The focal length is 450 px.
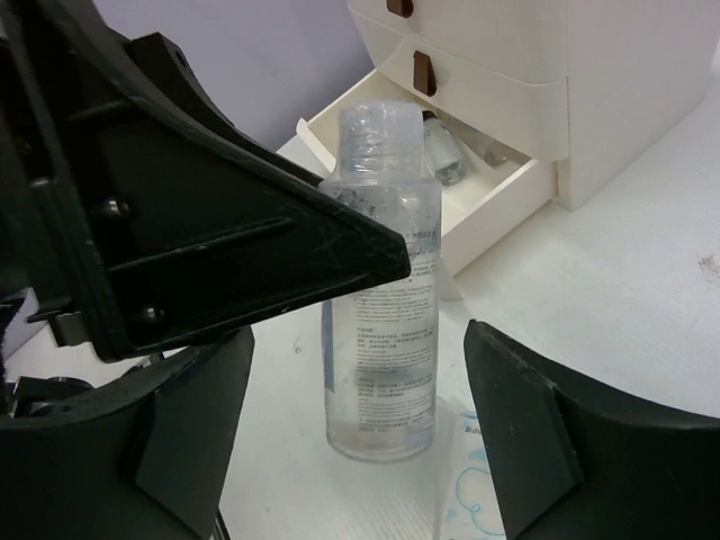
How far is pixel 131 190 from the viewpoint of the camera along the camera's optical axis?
11.0 centimetres

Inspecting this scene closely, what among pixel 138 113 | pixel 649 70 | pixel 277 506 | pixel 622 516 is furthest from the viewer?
pixel 277 506

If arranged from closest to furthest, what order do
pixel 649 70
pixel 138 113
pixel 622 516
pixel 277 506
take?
1. pixel 622 516
2. pixel 138 113
3. pixel 649 70
4. pixel 277 506

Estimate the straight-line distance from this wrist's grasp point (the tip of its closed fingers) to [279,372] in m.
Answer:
0.31

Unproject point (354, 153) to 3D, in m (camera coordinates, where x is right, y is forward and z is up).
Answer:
(0.000, 0.135, 0.035)

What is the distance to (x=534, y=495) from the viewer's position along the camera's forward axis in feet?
0.29

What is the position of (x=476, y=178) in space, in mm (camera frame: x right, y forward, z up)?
(125, 459, 93)

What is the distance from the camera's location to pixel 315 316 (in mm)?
456

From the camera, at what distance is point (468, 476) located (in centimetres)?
28.9

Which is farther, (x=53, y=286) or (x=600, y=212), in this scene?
(x=600, y=212)

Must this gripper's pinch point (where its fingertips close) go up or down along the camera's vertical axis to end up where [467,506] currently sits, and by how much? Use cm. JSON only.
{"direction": "down", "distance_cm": 13.1}

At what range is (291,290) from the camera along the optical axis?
123mm

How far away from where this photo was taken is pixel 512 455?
10.3 centimetres

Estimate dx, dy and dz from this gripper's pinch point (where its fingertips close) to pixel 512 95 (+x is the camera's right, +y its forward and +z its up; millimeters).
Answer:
(112, 166, 145)

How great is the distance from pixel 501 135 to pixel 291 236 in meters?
0.30

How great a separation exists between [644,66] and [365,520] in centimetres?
39.6

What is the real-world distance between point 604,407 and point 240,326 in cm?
8.9

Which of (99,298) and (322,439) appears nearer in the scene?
(99,298)

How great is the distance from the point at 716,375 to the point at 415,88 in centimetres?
32.3

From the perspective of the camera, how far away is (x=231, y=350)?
0.13 metres

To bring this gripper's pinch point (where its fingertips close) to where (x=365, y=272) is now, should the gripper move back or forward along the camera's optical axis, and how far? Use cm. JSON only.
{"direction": "back", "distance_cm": 2.5}

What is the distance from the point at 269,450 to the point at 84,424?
0.37 metres

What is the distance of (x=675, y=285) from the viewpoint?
13.15 inches

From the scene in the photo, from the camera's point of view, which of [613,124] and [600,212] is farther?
[600,212]

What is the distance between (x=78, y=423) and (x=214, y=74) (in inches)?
22.69

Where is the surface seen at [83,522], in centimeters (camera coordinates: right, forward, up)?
(-4.0, 6.5, -3.8)

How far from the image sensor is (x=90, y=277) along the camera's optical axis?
0.348 ft
